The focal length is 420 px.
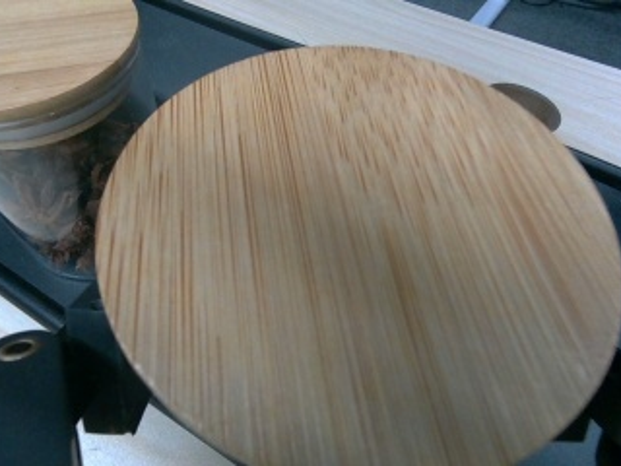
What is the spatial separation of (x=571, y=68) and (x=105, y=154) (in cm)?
31.6

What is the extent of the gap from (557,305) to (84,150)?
0.120 meters

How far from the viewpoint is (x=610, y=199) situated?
213mm

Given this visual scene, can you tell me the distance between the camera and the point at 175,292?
63mm

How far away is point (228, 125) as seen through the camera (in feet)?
0.266

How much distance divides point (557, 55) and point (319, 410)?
346 millimetres

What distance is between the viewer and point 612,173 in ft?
0.704

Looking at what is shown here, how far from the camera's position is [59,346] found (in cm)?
6.9

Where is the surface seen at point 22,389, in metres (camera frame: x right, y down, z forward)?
(-0.043, 0.023, 0.059)

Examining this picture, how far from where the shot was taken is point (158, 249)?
0.067 meters

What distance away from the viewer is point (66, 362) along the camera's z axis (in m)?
0.070

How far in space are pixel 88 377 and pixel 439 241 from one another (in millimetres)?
69

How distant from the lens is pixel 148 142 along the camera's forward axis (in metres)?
0.078

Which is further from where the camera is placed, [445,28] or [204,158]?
[445,28]

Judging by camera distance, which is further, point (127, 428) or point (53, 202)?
point (53, 202)

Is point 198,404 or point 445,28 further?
point 445,28

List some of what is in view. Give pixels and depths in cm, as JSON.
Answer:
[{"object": "wooden-lidded jar", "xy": [361, 257], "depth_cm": 6.8}]

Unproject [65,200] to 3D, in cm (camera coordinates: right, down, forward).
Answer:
(-7.9, -1.0, 13.0)
